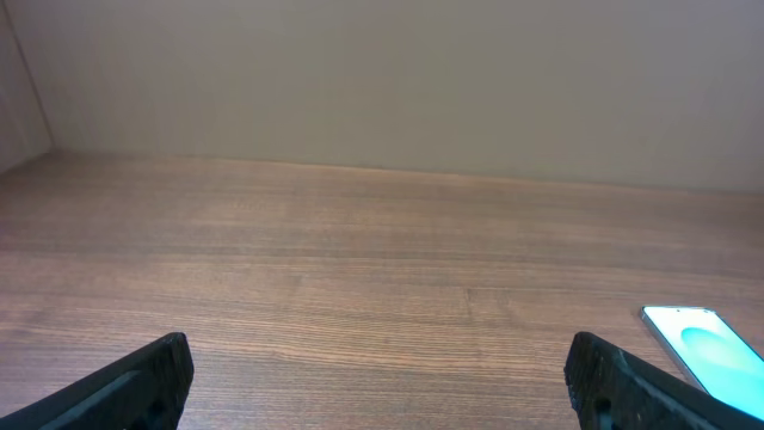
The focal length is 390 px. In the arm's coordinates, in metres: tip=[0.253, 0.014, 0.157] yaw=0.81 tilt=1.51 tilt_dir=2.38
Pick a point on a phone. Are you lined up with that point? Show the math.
Phone: at (718, 360)
Going straight down, the gripper lands: below the image
Gap right in the image ≈ 0.285 m
Gap up in the image ≈ 0.147 m
Image right, in the arm's axes = (cos(yaw), sin(yaw)) = (cos(0.81), sin(0.81)) = (0.689, 0.724)
Image up, in the arm's axes = (-sin(yaw), cos(yaw)) = (-0.724, 0.689)
Move = gap right * image right + gap up * image up = 0.285 * (0.689, 0.724) + 0.147 * (-0.724, 0.689) = (0.090, 0.308) m
Goal = tip + move = (0.253, 0.014) + (0.090, 0.308) = (0.343, 0.322) m
Distance to move = sqrt(0.090^2 + 0.308^2) = 0.321 m
Lined up (within 0.02 m)? 0.321 >= 0.02, so no
